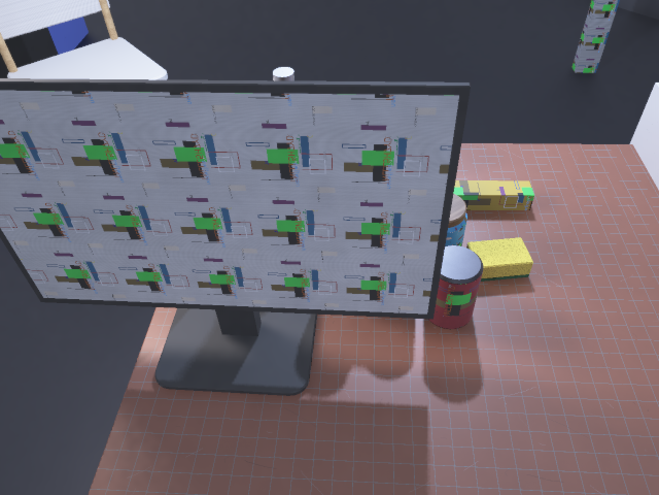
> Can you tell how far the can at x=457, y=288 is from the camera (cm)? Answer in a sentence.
It's roughly 75.5 cm from the lens.
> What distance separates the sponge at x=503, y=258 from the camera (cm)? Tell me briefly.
Roughly 87.6 cm.
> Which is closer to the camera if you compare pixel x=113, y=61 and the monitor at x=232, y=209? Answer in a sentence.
The monitor at x=232, y=209 is nearer the lens.
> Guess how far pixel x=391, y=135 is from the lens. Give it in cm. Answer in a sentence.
I'd estimate 54.1 cm.
